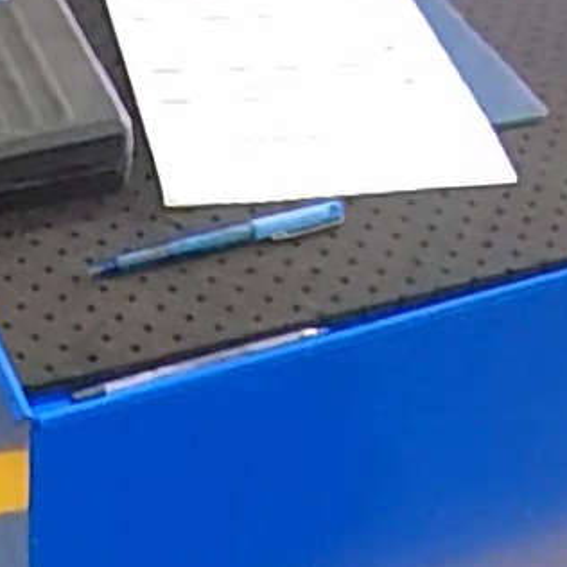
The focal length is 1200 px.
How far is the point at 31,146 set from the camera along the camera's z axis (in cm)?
63.0

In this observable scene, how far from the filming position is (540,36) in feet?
2.712

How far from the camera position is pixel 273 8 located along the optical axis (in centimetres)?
81.4

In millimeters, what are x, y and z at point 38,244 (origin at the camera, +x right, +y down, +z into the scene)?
(-131, -21, 637)

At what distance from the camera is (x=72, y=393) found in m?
0.571

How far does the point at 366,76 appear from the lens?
763mm

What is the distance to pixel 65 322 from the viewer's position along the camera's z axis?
0.600 metres

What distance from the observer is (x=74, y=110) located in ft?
2.143

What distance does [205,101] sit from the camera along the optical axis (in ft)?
2.403

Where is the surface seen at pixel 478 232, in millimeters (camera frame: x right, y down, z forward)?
(105, -28, 683)

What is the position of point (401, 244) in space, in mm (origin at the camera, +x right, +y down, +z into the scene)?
(63, -21, 673)

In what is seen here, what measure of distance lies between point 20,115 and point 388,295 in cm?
21.9

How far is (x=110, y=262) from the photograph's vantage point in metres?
0.629

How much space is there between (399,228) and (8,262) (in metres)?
0.217

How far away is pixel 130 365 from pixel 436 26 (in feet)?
1.112
